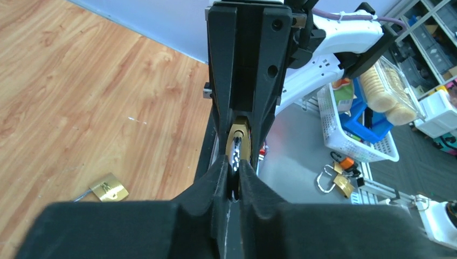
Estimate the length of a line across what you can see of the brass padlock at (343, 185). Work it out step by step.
Actual span ~ 6.8 cm
Edges: (335, 176), (351, 193)
Span in the image = sqrt((351 - 335)**2 + (193 - 176)**2) = 23 px
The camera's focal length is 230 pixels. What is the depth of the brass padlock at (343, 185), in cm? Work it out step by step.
Distance from the camera = focal length * actual span / span in the image = 230 * 6.8 / 23 = 68.0 cm
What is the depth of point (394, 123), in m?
0.763
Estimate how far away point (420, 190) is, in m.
2.500
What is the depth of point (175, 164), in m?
0.532
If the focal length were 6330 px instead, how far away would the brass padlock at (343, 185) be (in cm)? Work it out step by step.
Distance from the camera = focal length * actual span / span in the image = 6330 * 6.8 / 23 = 1871.5 cm
